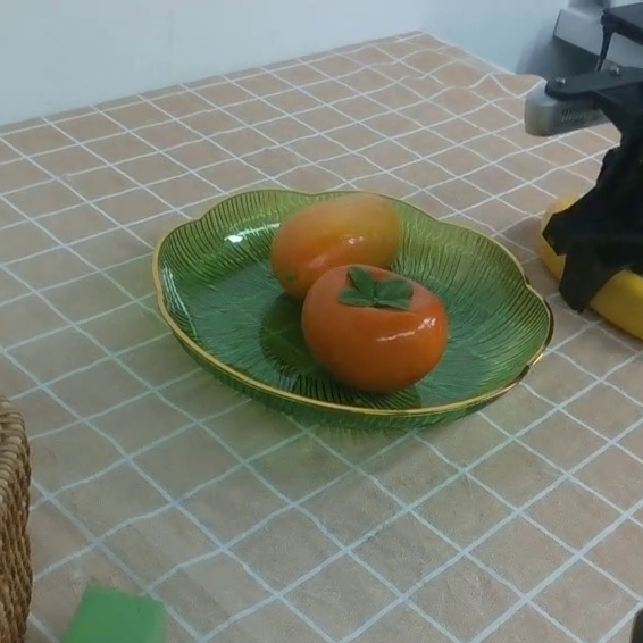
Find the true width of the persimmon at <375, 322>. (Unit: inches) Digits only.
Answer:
3.5
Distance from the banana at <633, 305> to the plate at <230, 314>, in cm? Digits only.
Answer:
28.5
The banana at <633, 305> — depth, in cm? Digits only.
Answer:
72.8
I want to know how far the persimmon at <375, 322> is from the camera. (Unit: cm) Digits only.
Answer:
59.2
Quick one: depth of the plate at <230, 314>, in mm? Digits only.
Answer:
702
